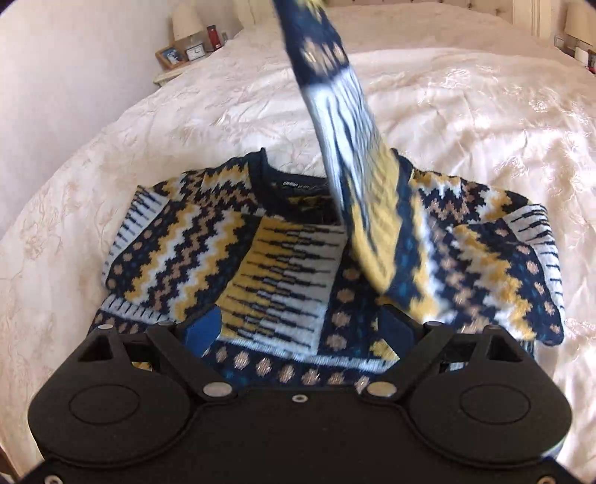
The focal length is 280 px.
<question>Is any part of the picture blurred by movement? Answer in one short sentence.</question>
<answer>Yes, the raised strip of patterned fabric looks blurred by motion.</answer>
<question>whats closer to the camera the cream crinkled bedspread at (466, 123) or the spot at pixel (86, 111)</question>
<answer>the cream crinkled bedspread at (466, 123)</answer>
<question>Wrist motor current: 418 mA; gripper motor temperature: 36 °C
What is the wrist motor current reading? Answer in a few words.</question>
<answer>418 mA</answer>
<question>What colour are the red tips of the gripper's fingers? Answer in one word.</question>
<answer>Blue</answer>
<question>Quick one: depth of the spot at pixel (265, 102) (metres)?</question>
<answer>0.423m</answer>
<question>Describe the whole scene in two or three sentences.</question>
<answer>A patterned knit sweater in navy, yellow, white and tan lies on a bed with a pale, shiny cover. One piece of the knit is lifted up toward the top of the view, and a black gripper with blue tips is at the bottom. Small lamps and other items sit on either side of the bed in the background.</answer>
